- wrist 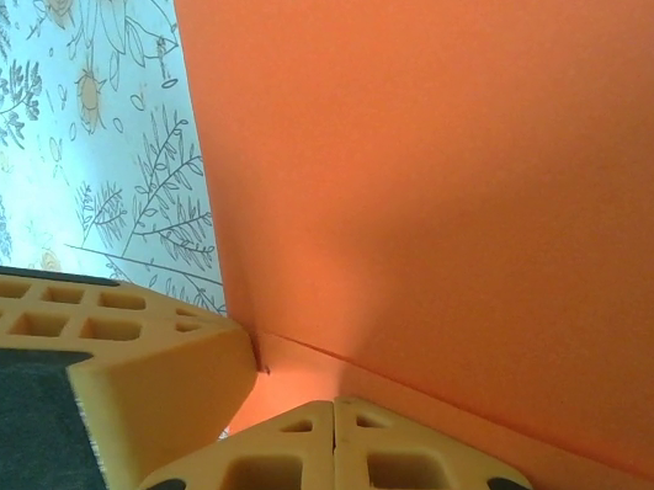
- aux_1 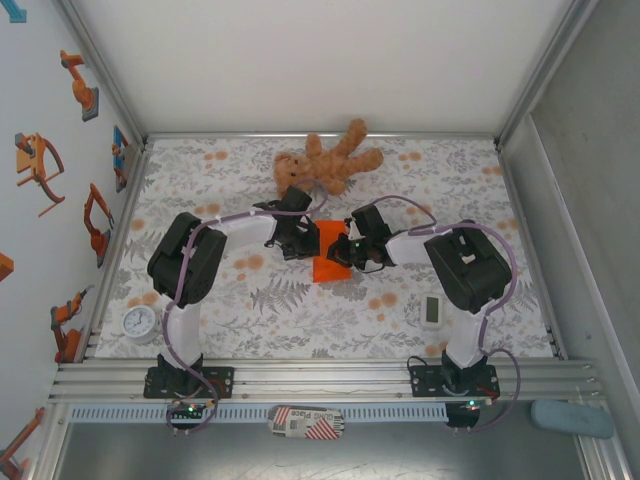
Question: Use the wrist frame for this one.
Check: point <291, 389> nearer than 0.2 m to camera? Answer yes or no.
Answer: Yes

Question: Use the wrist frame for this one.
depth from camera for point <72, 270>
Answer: Approximately 0.205 m

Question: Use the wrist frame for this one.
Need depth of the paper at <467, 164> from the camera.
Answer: Approximately 0.062 m

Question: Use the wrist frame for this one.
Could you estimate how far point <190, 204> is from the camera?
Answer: Approximately 0.119 m

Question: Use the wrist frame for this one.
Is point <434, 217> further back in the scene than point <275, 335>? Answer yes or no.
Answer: No

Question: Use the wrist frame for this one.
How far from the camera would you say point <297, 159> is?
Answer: Approximately 0.086 m

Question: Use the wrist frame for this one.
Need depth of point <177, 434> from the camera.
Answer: Approximately 0.089 m

